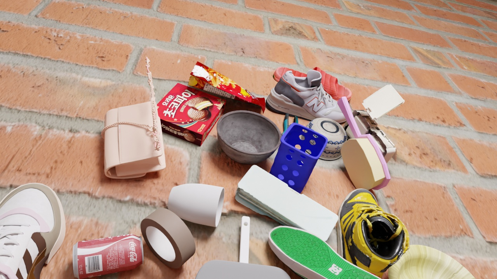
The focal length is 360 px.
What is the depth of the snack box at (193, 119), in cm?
85.3
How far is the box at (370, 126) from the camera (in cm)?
84.2
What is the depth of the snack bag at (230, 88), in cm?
91.9
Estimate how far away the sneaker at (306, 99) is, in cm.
95.3
